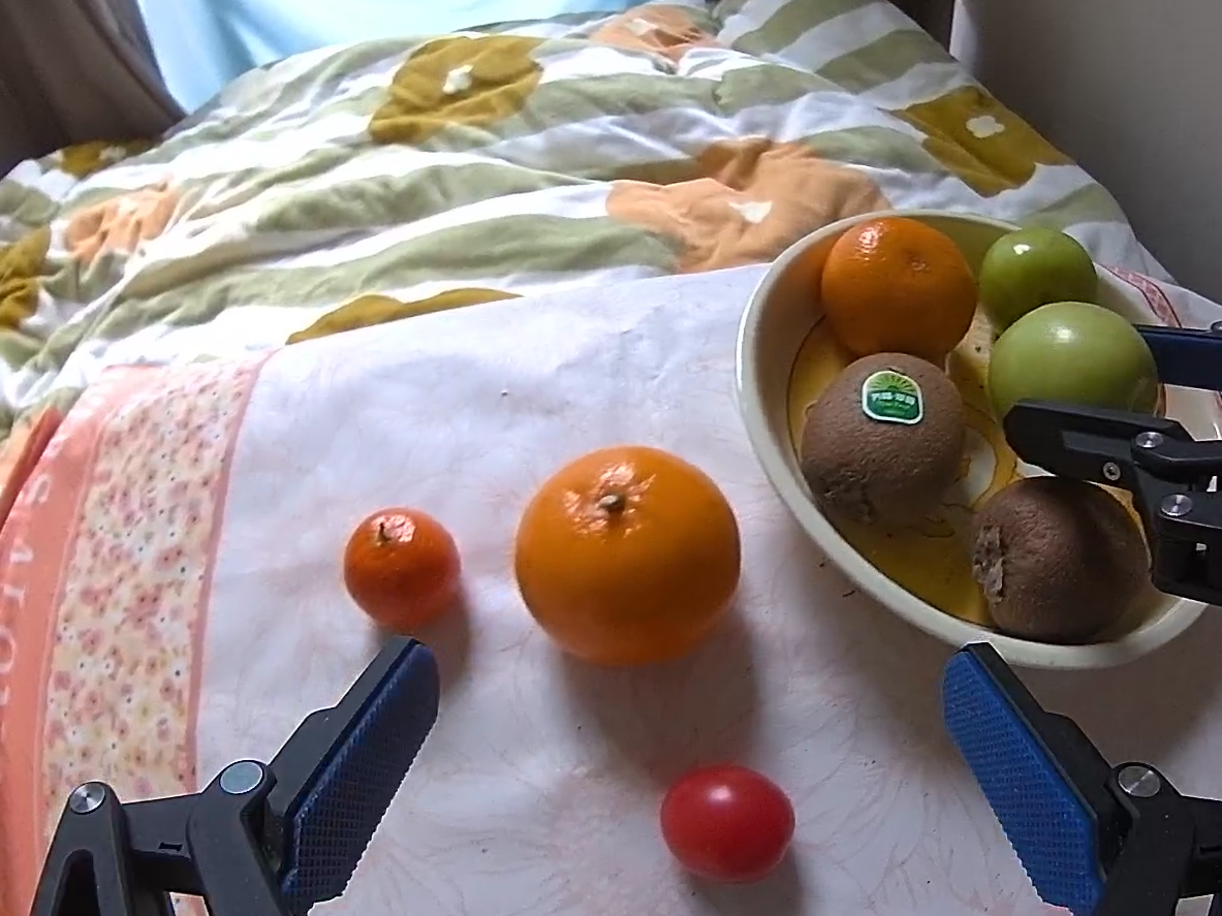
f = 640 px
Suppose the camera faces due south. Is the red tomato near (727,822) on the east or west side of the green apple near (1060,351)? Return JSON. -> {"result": "east"}
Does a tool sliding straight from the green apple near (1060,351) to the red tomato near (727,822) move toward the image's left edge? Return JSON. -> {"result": "yes"}
